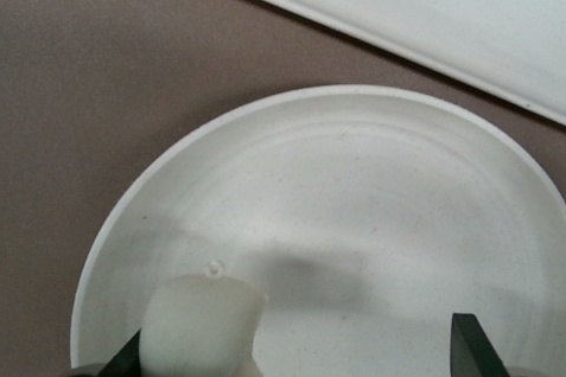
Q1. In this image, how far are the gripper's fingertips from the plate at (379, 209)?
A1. 5.6cm

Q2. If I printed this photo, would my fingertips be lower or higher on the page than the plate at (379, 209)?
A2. lower

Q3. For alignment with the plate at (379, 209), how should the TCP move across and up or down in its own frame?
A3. right 2.4cm; up 4.3cm

